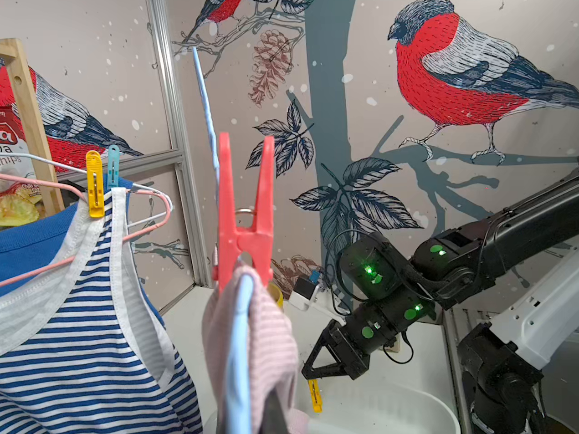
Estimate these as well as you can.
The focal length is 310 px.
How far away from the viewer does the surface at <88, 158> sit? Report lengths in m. 0.250m.
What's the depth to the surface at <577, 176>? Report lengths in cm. 44.3cm.
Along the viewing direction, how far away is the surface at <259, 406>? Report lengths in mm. 70mm.
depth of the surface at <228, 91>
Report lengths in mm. 840mm.
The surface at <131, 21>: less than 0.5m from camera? No.
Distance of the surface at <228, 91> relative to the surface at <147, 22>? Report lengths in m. 0.286m.
